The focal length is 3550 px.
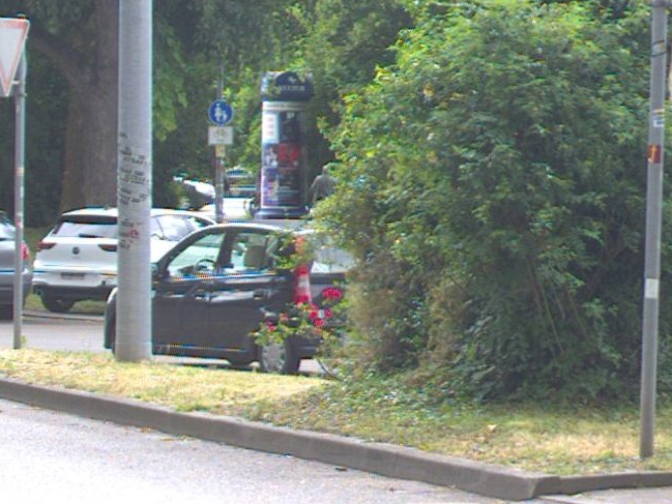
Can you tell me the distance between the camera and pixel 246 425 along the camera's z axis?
77.4 feet

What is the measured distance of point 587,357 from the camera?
2250cm

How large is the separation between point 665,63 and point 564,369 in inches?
81.2

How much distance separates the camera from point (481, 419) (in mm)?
21763

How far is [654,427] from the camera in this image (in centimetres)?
2130

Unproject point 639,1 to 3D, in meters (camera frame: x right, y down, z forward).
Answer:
(1.98, -1.63, 23.08)

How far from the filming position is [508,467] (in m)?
19.2

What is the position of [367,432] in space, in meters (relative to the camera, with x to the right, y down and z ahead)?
(0.19, 1.10, 21.76)

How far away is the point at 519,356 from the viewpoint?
22.7 metres

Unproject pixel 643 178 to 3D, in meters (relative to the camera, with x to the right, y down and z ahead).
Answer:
(1.92, -0.46, 22.15)

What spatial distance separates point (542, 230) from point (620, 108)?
0.91m

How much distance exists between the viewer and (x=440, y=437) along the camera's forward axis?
21.2m

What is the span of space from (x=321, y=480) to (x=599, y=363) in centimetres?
276

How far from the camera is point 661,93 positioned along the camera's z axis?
22.6 m

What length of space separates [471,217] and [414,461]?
7.71 feet

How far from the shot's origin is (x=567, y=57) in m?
22.2
